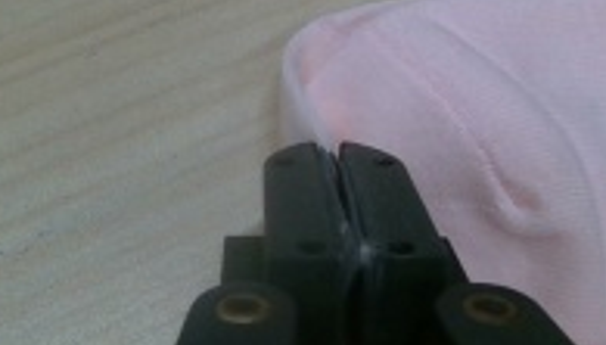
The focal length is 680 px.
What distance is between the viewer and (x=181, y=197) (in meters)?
0.116

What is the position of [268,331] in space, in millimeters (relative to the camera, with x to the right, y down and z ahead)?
(-4, 16, 67)

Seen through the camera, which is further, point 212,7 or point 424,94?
point 212,7

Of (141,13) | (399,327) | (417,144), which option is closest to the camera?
(399,327)

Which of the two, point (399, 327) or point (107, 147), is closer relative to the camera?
point (399, 327)

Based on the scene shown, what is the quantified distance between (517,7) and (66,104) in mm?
85

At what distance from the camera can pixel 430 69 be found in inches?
4.46

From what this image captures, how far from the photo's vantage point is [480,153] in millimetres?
105

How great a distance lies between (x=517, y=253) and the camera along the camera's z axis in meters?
0.102

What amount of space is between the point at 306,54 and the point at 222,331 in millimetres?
67

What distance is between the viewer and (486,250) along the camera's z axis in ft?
0.335

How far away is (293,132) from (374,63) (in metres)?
0.018

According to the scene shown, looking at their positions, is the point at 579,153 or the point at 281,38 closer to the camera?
the point at 579,153

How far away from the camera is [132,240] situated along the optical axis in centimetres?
11.2

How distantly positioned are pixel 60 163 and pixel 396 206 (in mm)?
62

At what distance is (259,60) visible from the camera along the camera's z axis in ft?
0.423

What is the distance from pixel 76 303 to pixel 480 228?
0.211ft

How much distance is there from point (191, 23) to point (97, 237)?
0.151 ft

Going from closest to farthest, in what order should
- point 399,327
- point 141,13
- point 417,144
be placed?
1. point 399,327
2. point 417,144
3. point 141,13

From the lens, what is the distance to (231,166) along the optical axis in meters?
0.120

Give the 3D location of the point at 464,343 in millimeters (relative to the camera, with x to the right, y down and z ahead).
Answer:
(15, 16, 66)

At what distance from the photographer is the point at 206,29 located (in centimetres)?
13.0

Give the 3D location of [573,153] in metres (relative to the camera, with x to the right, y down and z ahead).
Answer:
(0.042, -0.003, 0.107)
